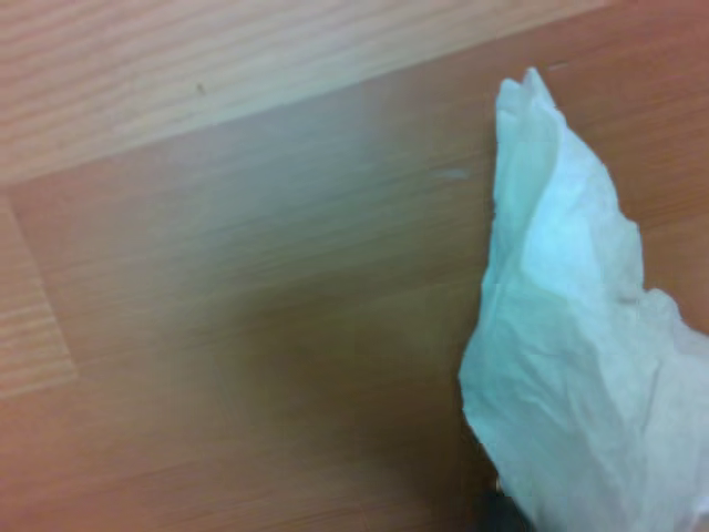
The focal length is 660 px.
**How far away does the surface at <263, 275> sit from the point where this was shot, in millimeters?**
~130 millimeters

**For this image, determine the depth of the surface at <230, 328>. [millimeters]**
~132 millimeters

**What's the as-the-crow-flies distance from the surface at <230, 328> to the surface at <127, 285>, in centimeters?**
~2.2 centimeters

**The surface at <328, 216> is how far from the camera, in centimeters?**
~12.8 centimeters

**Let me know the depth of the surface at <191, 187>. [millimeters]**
~127 millimeters

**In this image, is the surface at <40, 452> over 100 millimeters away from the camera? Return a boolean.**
True

